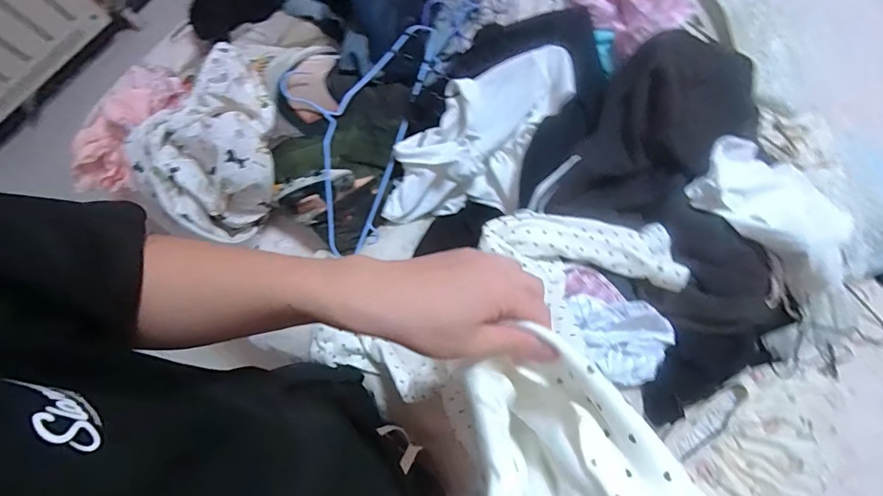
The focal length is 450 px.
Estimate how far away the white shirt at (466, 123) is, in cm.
79.4
